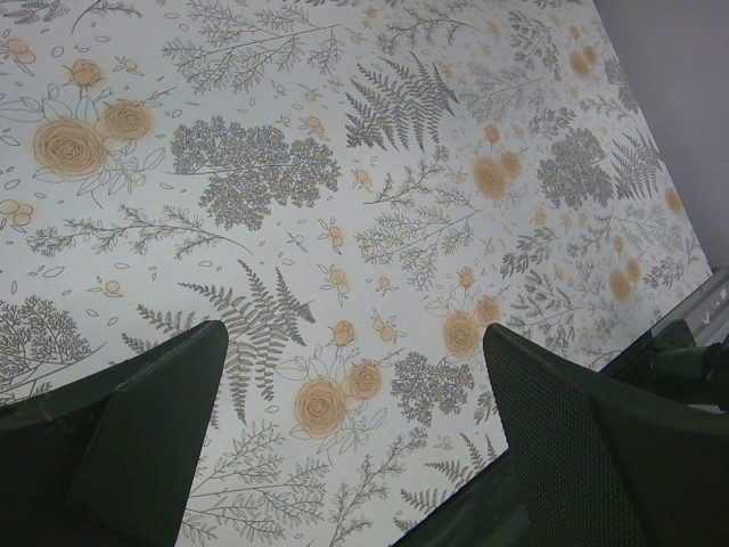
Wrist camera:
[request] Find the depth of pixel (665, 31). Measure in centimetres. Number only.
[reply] 61.9
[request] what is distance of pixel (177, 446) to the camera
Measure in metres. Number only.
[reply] 0.111
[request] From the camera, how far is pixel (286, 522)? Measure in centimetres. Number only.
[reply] 29.1
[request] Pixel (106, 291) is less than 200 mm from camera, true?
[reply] No
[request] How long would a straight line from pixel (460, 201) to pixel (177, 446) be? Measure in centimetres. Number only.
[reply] 37.1
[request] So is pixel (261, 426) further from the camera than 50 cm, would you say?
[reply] No
